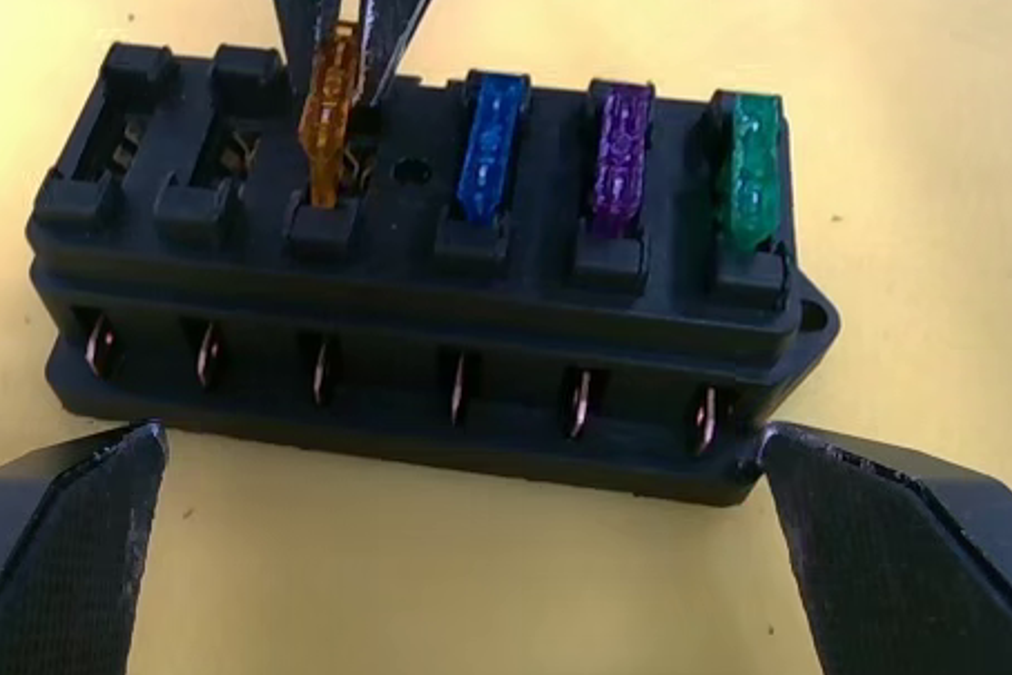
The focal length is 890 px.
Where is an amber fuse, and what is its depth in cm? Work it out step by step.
Pixel: (331, 116)
Opposite edges: (312, 207), (342, 17)
Size in pixels = √((342 - 312)² + (207 - 17)²) = 192 px
Physical size ≈ 2.3 cm
Depth = focal length · physical size / size in pixels = 890 · 2.3 / 192 = 10.7 cm
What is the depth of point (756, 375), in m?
0.102
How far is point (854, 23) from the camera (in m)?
0.168
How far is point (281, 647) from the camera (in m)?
0.108
